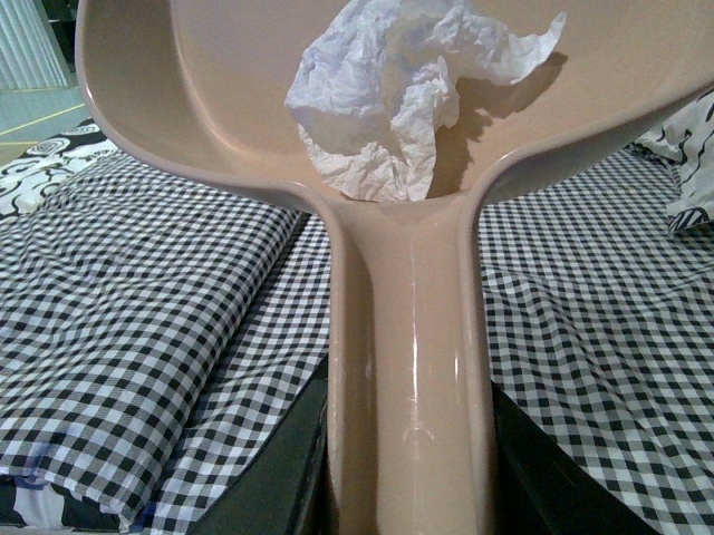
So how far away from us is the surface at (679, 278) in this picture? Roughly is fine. The depth is 62 cm.
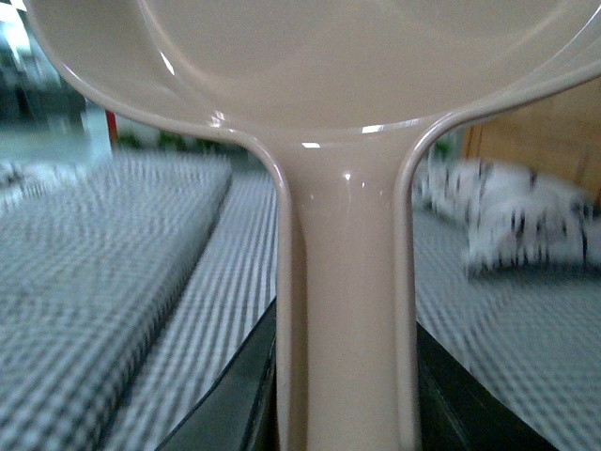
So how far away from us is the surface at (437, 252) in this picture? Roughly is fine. The depth is 92 cm.
